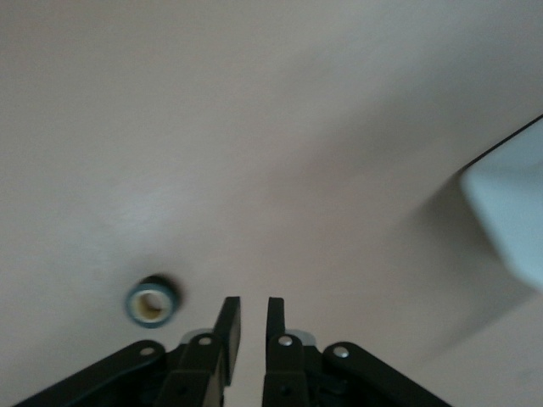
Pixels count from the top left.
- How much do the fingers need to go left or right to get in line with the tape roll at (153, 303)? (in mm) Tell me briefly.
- Something like 119 millimeters to the left.
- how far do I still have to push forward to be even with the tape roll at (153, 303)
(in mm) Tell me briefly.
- Estimated 180 millimeters.
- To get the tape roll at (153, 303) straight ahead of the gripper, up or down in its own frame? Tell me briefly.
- Go down.
